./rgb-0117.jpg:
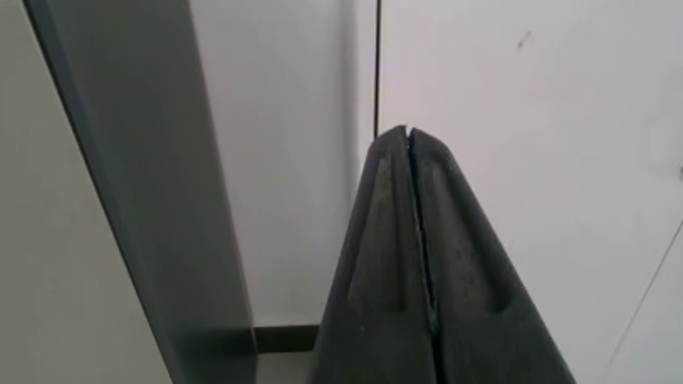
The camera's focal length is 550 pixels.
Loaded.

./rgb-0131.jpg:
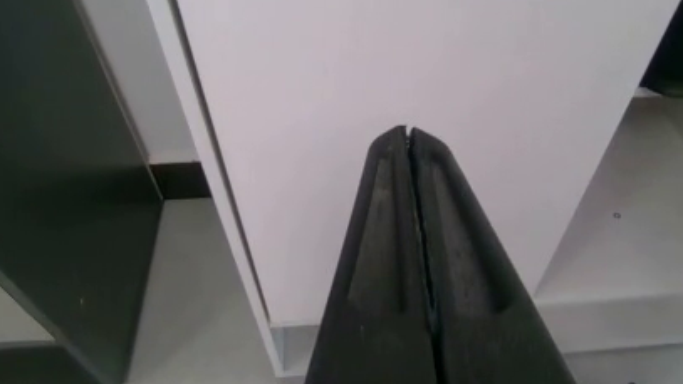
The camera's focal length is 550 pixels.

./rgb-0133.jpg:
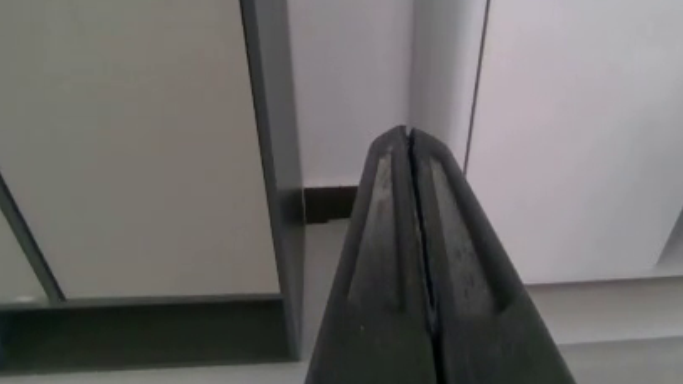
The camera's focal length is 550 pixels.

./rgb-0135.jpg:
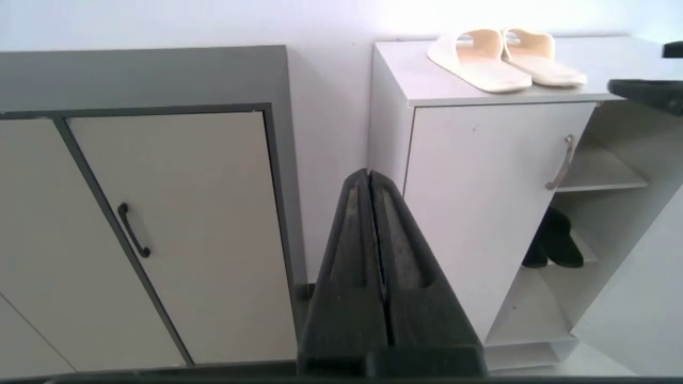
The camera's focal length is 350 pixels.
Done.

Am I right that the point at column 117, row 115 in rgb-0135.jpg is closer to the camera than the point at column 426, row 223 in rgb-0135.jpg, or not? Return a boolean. True
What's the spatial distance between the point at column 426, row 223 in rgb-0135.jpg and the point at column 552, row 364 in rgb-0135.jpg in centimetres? 62.8 centimetres
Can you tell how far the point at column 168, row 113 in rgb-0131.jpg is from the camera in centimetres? 61.5 centimetres
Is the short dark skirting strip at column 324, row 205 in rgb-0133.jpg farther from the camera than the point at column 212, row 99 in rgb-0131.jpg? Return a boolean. True
